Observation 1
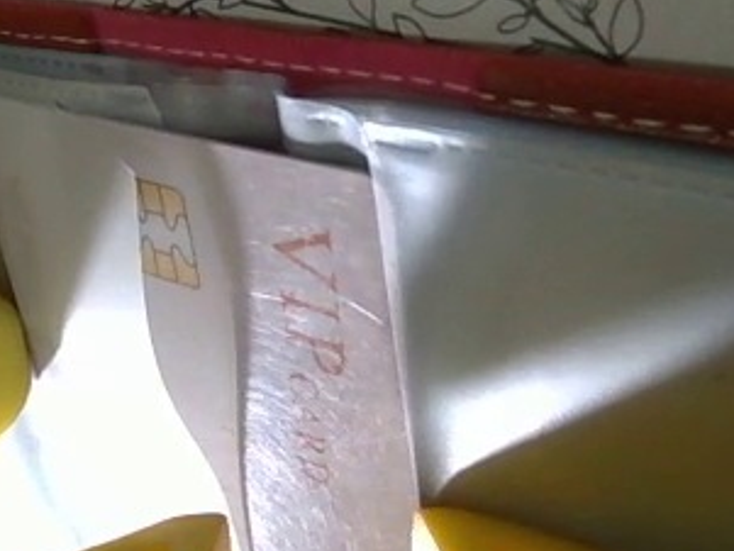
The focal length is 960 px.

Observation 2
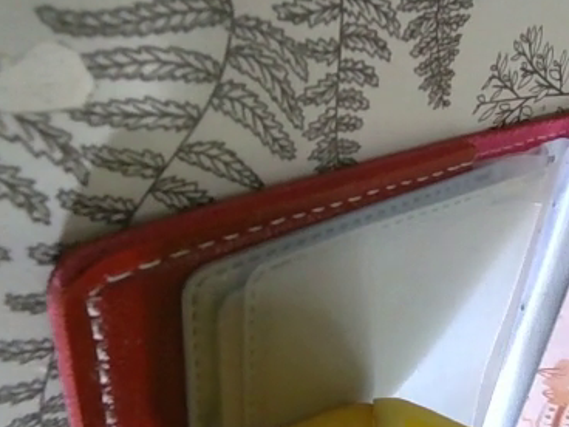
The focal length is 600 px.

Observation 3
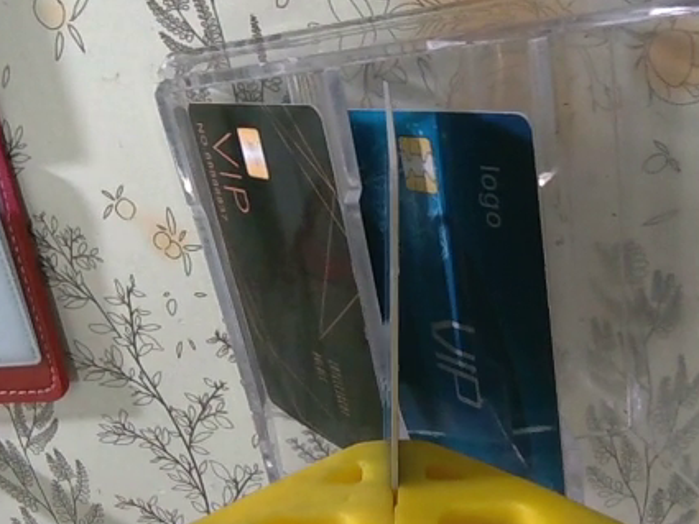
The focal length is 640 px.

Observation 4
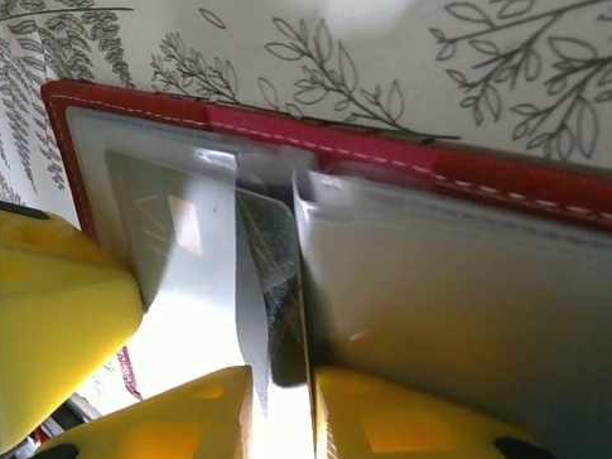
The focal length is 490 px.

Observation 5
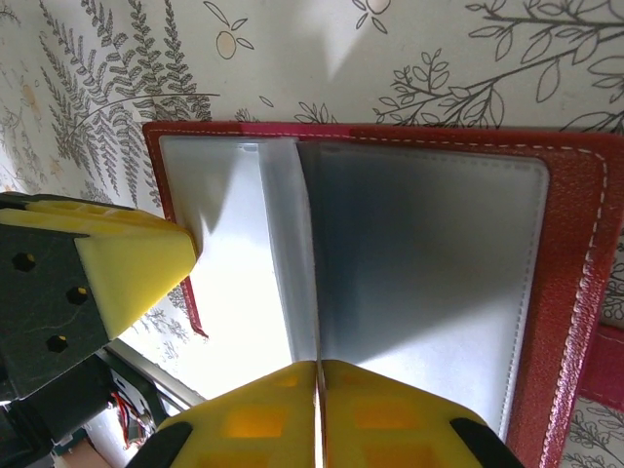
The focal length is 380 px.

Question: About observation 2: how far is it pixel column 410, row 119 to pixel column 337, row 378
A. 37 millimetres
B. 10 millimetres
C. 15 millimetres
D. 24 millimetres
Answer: A

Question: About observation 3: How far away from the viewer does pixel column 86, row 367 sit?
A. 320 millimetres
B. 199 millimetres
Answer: B

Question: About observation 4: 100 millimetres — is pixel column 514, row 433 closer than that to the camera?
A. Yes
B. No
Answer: A

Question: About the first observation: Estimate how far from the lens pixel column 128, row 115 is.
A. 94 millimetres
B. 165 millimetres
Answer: A

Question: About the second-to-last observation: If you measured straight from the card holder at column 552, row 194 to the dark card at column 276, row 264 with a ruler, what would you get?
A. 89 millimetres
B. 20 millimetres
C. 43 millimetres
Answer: C

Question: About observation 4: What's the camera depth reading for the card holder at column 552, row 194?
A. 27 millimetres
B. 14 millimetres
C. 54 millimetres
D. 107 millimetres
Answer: C

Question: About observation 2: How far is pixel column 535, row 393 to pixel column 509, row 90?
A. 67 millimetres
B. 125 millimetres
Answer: A

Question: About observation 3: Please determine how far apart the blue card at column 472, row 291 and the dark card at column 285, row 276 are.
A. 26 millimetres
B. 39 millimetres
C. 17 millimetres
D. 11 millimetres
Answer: B

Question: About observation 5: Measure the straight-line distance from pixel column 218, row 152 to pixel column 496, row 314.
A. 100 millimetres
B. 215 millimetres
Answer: A

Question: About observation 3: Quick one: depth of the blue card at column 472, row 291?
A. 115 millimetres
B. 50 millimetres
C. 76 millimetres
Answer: A

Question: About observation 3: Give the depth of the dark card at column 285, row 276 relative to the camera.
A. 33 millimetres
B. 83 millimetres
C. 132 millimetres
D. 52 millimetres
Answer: C

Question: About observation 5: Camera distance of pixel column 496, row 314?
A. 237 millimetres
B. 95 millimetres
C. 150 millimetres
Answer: B

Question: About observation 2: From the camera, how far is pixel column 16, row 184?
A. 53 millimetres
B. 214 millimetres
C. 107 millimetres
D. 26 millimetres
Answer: A

